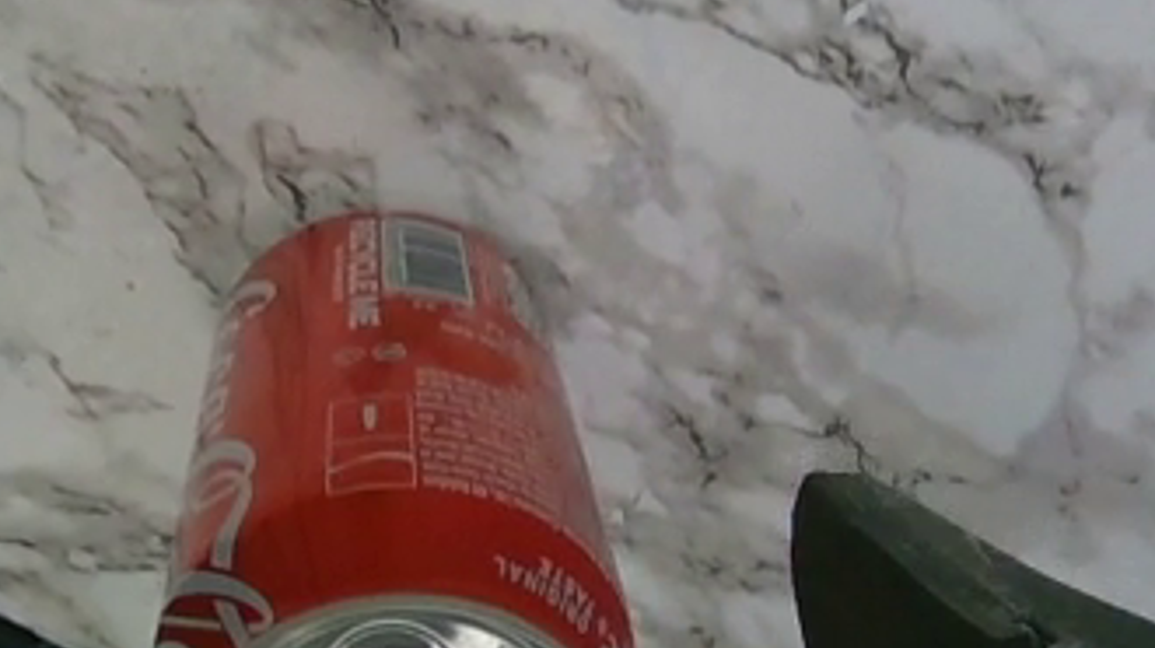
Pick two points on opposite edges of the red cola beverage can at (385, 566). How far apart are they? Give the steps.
Real size ≈ 6.0 cm
Endpoints: (158, 633), (595, 506)
Apparent size = sqrt((595 - 158)^2 + (633 - 506)^2) = 455 px
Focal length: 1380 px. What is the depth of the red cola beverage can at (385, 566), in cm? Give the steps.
Distance from the camera = focal length * real size / apparent size = 1380 * 6.0 / 455 = 18.2 cm
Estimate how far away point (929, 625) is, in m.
0.111
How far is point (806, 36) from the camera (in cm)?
25.3
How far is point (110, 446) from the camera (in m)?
0.283
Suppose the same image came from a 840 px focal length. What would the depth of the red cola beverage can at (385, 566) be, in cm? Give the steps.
Distance from the camera = focal length * real size / apparent size = 840 * 6.0 / 455 = 11.1 cm
